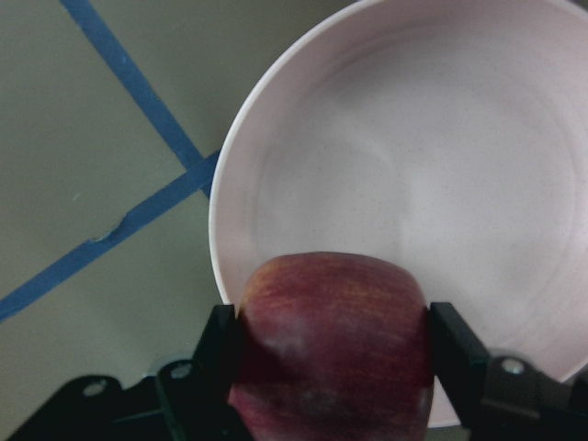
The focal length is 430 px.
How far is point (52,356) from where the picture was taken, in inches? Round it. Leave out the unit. 9
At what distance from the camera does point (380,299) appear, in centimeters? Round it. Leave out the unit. 14
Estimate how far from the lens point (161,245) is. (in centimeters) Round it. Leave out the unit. 21
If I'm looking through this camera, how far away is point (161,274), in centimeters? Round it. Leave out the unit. 21
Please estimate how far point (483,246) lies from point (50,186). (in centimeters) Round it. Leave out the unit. 21
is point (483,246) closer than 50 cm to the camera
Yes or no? Yes
